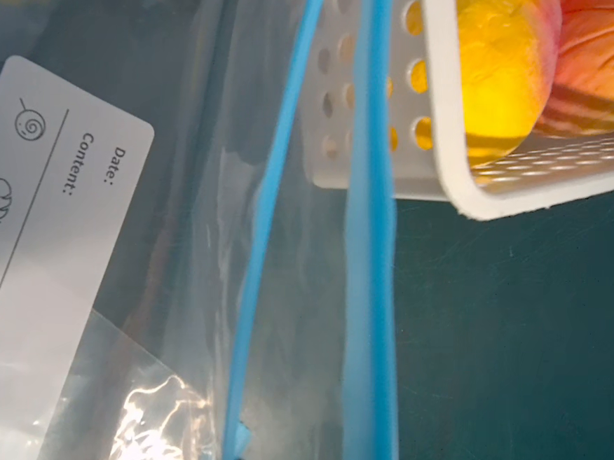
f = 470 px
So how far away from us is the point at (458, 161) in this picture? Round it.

12 cm.

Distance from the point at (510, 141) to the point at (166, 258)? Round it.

That's roughly 12 cm.

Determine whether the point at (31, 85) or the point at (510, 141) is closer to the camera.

That would be the point at (31, 85).

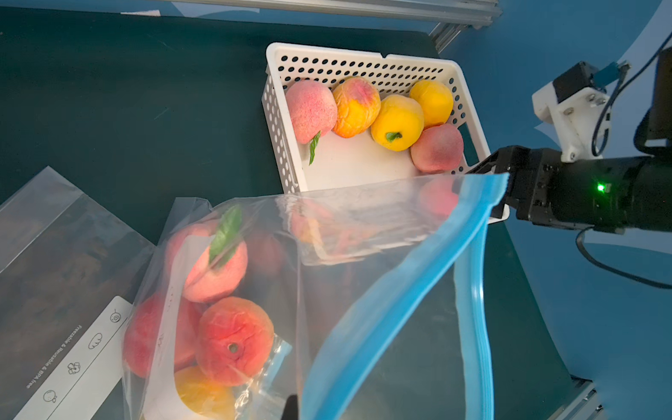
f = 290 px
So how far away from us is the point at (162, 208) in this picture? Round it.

31 cm.

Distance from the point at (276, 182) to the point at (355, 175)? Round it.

That's roughly 13 cm.

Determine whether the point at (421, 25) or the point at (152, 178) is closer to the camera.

That would be the point at (152, 178).

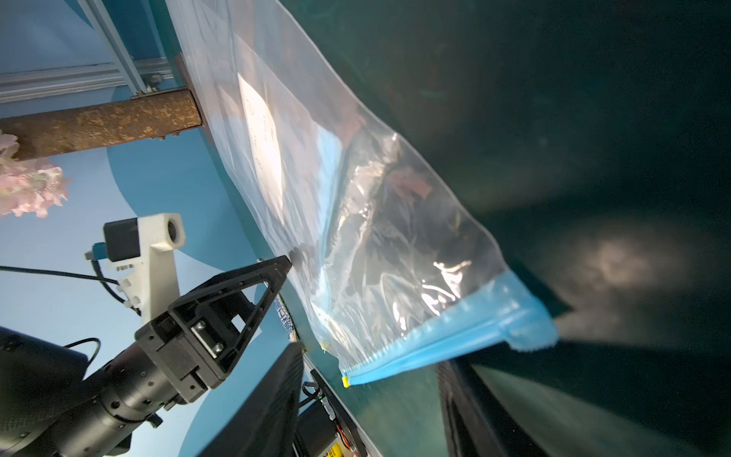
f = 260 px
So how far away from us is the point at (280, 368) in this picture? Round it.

8 cm.

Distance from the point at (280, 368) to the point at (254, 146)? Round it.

That's roughly 18 cm.

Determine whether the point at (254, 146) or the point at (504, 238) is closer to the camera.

That would be the point at (504, 238).

